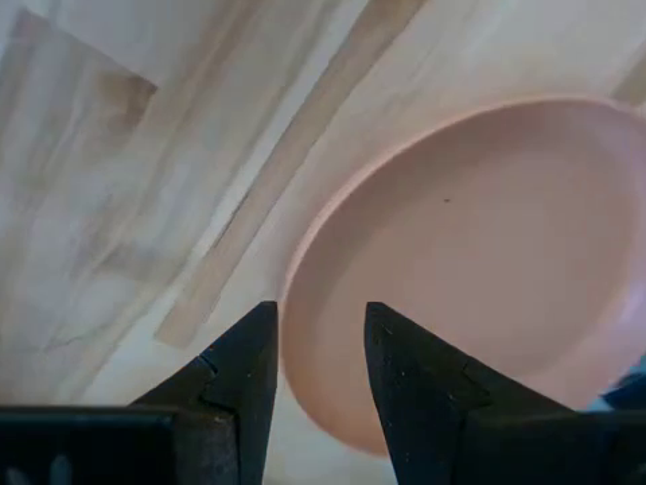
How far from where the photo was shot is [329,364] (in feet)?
0.72

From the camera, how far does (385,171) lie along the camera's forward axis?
0.571ft

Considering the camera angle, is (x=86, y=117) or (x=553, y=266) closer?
(x=86, y=117)

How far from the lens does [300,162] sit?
0.17 metres

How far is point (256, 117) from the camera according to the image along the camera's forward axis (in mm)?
155

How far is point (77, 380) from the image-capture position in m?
0.19

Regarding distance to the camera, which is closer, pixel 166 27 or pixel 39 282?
pixel 166 27

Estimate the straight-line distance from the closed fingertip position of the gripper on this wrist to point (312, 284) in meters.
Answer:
0.08

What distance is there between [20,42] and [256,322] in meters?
0.12

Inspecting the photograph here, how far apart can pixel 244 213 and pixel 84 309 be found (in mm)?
80

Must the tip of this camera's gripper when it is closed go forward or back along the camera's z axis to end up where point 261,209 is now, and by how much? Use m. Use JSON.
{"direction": "forward", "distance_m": 0.063}

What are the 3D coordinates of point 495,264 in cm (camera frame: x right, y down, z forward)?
(8.1, 1.1, 21.3)

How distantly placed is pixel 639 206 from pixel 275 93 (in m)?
0.18

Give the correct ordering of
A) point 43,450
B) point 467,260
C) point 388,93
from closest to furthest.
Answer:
point 43,450, point 388,93, point 467,260

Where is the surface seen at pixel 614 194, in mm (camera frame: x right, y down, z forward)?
(132, -22, 209)

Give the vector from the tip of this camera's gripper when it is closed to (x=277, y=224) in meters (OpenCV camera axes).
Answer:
(-0.020, -0.027, 0.067)

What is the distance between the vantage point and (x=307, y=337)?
0.676ft

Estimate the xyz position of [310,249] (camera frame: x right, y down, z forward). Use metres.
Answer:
(-0.006, 0.003, 0.184)

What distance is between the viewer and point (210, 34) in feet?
0.46

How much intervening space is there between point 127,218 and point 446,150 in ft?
0.42

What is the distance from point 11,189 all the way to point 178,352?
9.7 cm

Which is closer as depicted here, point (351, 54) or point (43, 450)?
point (43, 450)

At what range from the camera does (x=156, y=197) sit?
6.30 inches

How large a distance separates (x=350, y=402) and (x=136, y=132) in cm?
17.3

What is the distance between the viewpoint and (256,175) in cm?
16.5

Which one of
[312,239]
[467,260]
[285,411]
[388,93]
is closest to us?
[388,93]

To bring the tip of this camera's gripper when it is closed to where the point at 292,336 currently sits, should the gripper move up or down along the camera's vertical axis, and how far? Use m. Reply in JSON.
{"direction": "down", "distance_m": 0.023}
